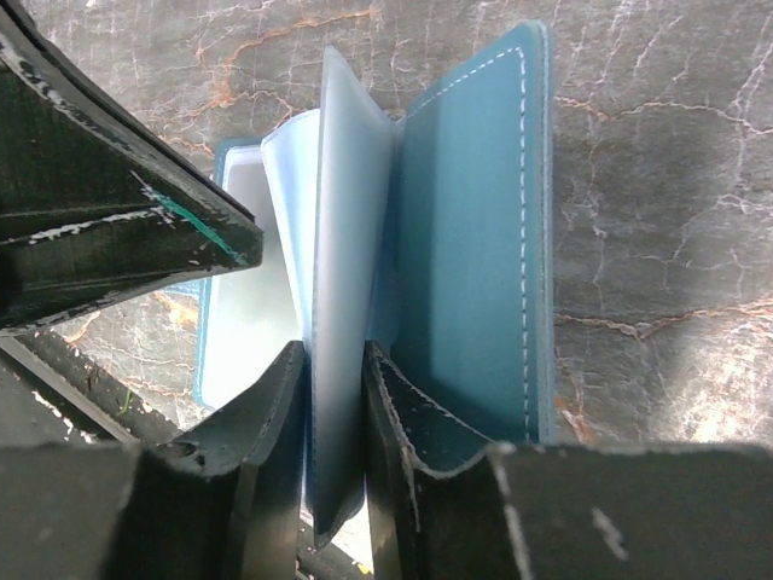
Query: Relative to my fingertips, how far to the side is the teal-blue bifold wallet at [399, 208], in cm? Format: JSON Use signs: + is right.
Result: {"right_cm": 1.5}
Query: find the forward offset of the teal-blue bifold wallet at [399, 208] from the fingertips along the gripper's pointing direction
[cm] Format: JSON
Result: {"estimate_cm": 1.1}
